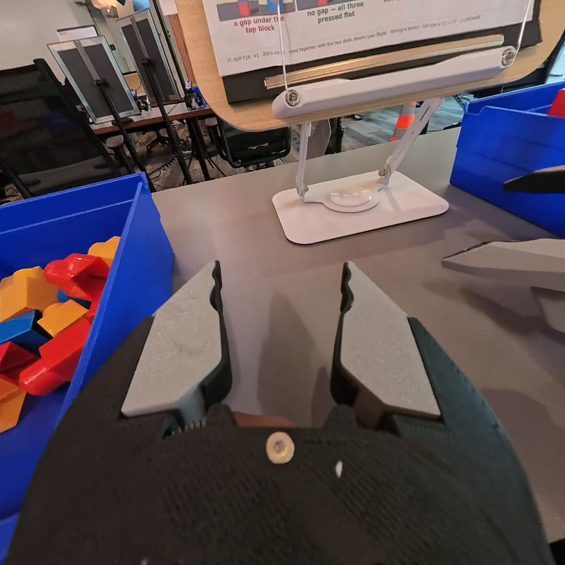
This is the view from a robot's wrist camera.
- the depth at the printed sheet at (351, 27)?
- 199 mm
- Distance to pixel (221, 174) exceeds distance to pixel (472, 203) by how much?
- 2435 mm
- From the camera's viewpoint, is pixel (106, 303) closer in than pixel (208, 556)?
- no
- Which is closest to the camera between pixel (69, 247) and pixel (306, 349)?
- pixel (306, 349)
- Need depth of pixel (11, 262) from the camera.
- 282 mm
